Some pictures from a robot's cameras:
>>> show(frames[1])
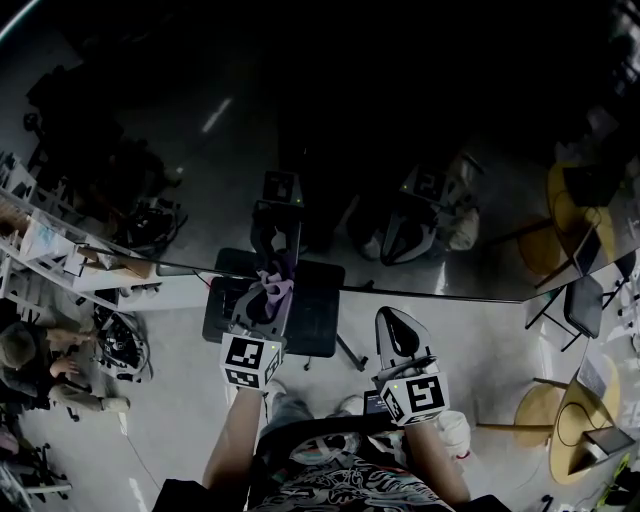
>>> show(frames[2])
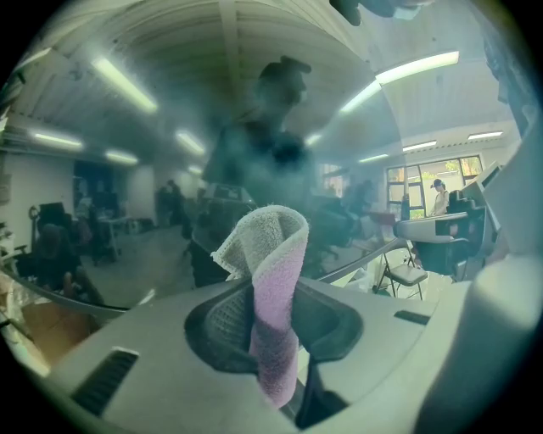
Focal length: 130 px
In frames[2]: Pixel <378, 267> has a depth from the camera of 1.3 m.
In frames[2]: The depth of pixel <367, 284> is 1.2 m.
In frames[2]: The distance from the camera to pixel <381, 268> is 1.3 m.
